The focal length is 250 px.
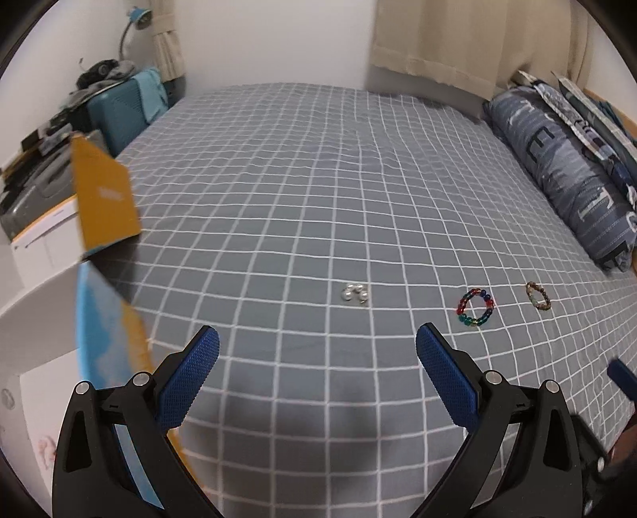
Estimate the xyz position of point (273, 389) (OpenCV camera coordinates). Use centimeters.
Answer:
(-4.2, 12.2, 21.0)

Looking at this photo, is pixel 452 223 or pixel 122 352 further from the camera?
pixel 452 223

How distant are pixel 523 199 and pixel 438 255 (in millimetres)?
503

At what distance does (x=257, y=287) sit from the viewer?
28.5 cm

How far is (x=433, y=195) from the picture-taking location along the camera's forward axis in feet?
1.510

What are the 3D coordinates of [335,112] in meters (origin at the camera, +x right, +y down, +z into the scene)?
(0.064, -0.506, 0.718)

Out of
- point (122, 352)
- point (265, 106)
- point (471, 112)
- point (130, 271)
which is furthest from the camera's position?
point (471, 112)

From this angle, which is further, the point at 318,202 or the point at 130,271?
the point at 318,202

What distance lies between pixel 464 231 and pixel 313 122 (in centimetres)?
54.5

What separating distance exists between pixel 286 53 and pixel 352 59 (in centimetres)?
27.5

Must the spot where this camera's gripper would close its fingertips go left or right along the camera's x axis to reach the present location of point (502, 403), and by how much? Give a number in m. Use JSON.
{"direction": "right", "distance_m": 0.057}

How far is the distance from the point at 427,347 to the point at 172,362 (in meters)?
0.103

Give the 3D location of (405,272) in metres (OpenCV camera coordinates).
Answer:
(0.118, 0.014, 0.314)

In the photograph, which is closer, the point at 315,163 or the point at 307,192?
the point at 307,192

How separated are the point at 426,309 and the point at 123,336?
0.333 m

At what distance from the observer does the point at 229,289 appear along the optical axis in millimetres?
279

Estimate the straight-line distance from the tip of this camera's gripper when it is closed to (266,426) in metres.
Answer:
0.137

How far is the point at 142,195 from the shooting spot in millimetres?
411

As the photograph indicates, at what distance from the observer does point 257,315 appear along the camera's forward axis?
0.259m

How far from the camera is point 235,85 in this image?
0.838 m

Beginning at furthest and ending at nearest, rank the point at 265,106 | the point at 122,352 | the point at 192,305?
the point at 265,106, the point at 192,305, the point at 122,352

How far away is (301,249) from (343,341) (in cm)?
14.0

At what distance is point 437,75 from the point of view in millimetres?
641

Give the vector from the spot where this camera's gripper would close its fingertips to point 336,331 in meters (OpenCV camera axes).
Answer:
(0.021, 0.039, 0.123)

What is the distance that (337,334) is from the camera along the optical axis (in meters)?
0.251

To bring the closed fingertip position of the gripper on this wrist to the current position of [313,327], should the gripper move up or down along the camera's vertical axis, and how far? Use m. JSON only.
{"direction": "down", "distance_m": 0.035}

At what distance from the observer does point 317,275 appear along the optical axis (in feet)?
0.992
